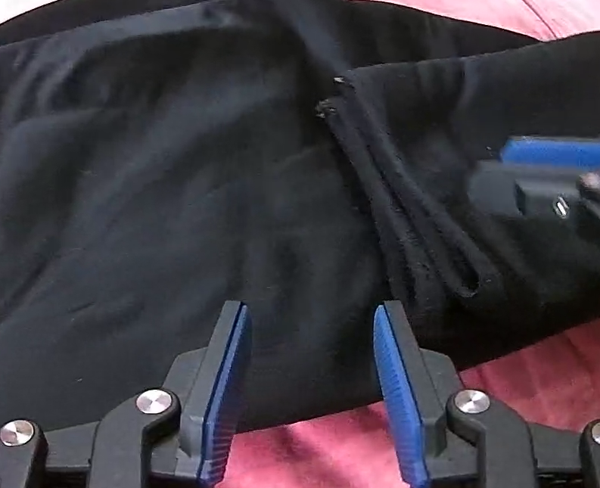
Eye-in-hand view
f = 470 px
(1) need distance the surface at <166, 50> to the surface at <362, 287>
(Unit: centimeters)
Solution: 17.4 cm
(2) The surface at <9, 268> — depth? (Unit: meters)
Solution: 0.186 m
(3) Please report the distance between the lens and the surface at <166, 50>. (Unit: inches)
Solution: 9.8 in
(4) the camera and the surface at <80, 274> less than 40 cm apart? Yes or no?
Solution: Yes
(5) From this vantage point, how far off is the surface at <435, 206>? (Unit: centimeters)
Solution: 22.4 cm
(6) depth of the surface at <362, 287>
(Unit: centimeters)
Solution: 21.2 cm
